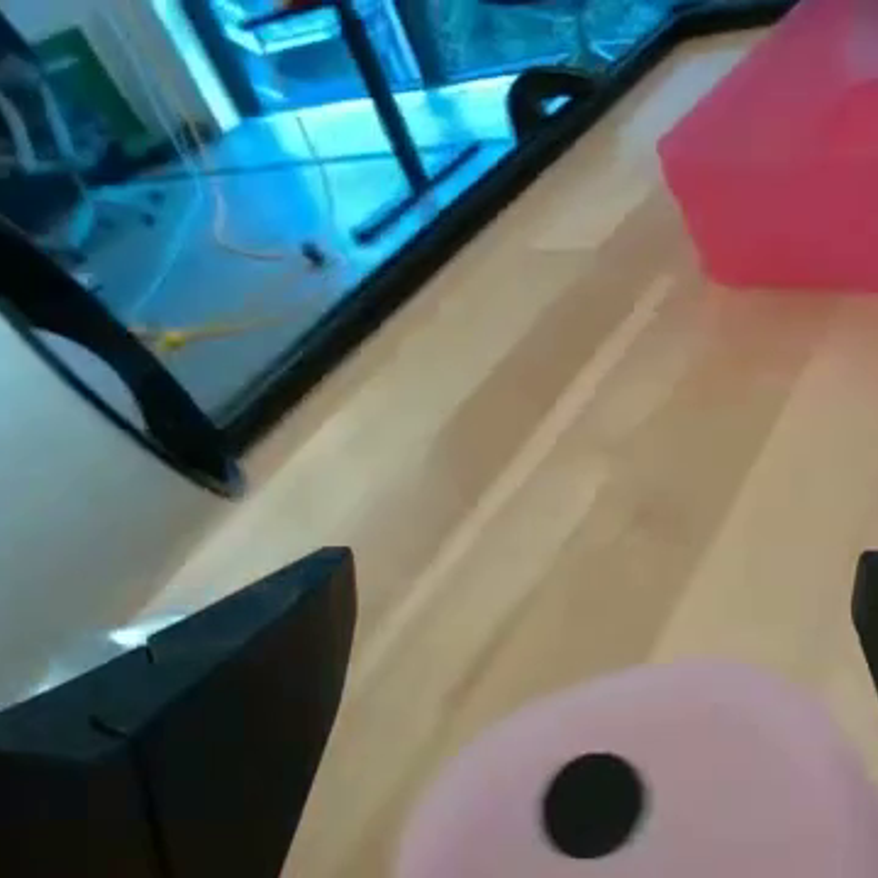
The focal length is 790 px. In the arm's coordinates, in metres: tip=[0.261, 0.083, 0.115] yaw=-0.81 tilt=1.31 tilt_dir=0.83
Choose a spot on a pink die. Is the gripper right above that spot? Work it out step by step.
Pink die: at (630, 771)
Spot straight below the gripper: (632, 722)
Gap right in the image ≈ -0.001 m
Gap up in the image ≈ -0.008 m
Image right, in the arm's axes = (cos(yaw), sin(yaw)) = (cos(-0.81), sin(-0.81)) = (0.689, -0.724)
Image up, in the arm's axes = (-sin(yaw), cos(yaw)) = (0.724, 0.689)
Move = gap right · image right + gap up · image up = -0.001 · (0.689, -0.724) + (-0.008) · (0.724, 0.689) = (-0.006, -0.005) m
Target = tip + move = (0.261, 0.083) + (-0.006, -0.005) = (0.255, 0.078) m
Length of the move = √((-0.006)² + (-0.005)²) = 0.008 m
Lined up (within 0.02 m)? 0.008 < 0.02, so yes
